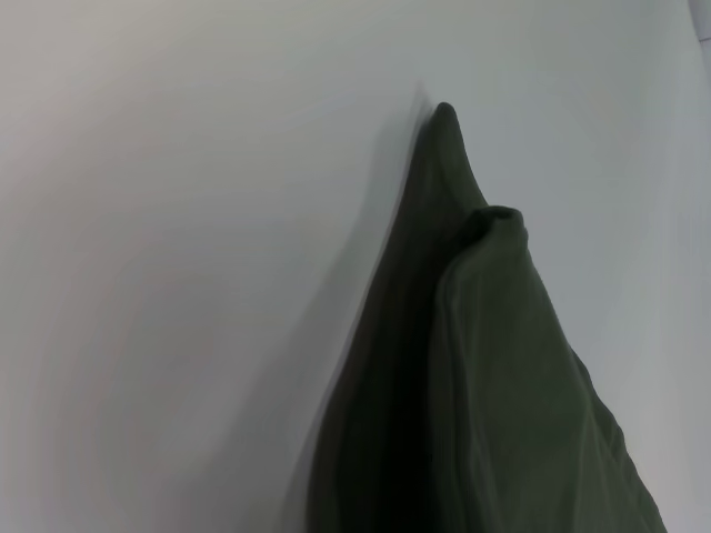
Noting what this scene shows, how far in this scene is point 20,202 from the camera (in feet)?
0.42

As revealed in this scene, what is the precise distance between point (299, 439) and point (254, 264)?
50 millimetres

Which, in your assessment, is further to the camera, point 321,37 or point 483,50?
point 483,50

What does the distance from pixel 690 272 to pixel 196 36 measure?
2.140 feet

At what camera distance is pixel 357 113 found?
0.23 m

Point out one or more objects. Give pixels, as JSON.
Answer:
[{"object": "shirt", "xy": [489, 366]}]

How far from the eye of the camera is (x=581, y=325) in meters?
0.39

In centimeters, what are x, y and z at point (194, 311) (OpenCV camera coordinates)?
(-3.6, 1.0, 16.1)

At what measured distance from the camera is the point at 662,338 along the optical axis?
0.56 m

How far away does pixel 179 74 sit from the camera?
164mm

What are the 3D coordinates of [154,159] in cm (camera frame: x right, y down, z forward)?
(-4.4, -2.5, 15.5)

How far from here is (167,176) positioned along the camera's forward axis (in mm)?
158

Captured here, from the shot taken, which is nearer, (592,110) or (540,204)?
(540,204)

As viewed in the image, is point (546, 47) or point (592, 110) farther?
point (592, 110)

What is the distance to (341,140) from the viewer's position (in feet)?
0.71

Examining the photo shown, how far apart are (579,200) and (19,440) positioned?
35.7 centimetres

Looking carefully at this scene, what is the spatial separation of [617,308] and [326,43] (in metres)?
0.32

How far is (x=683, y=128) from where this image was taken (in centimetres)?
73.2
